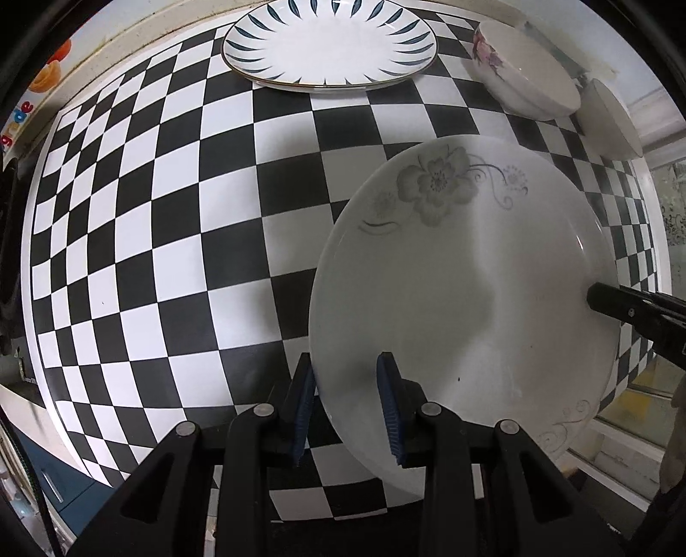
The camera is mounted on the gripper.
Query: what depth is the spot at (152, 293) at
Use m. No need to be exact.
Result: approximately 0.14 m
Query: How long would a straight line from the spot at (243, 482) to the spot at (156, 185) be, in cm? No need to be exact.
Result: approximately 19 cm
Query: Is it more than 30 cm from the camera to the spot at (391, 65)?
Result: no
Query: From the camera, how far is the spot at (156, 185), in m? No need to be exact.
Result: approximately 0.14 m
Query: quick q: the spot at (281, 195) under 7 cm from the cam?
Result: no
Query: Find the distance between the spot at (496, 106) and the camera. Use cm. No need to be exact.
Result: approximately 15 cm
